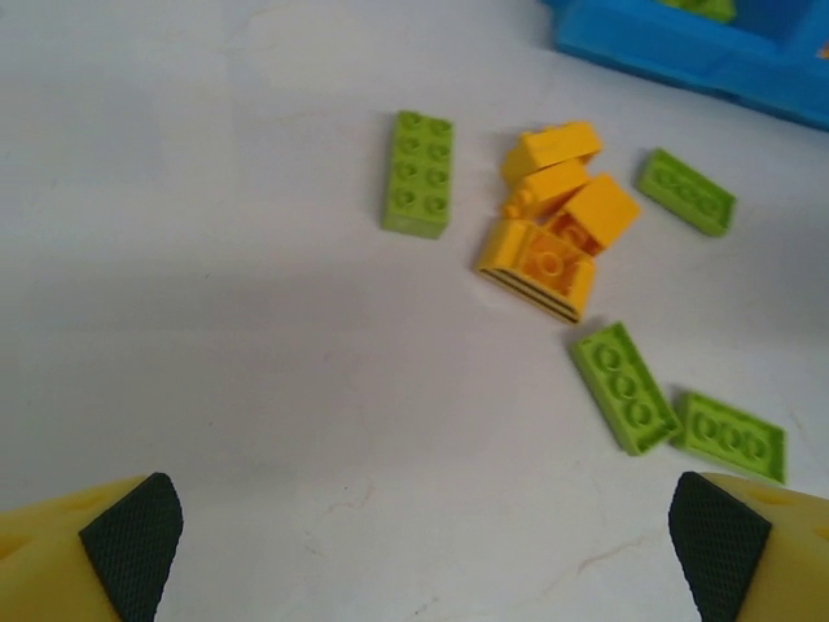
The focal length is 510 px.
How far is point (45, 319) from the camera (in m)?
0.207
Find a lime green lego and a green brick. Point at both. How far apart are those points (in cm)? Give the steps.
Lime green lego: pixel (419, 197), depth ≈ 25.4 cm
Green brick: pixel (635, 407), depth ≈ 26.0 cm
Gap in the image plane ≈ 15.3 cm
Depth gap = 26.0 − 25.4 = 0.6 cm
Total distance = √(gap in the image plane² + depth gap²) = √(15.3² + 0.6²) = 15.3 cm
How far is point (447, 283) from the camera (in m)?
0.264
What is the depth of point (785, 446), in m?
0.275
